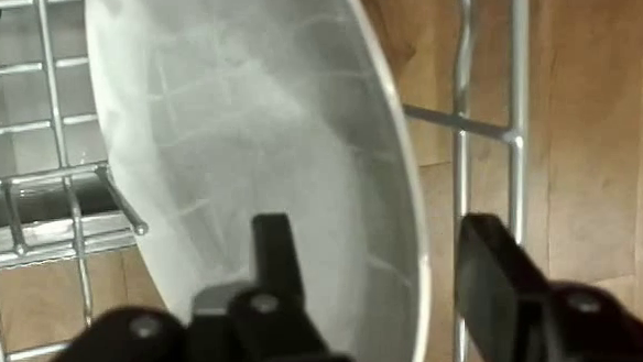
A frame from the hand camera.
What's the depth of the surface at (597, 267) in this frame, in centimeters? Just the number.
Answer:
122.4
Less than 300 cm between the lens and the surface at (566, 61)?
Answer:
Yes
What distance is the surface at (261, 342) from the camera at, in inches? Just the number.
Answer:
4.5
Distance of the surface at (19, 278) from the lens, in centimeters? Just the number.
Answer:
90.4
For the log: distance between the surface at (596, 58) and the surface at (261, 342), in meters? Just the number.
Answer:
1.111
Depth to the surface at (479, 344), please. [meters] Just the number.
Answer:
0.160
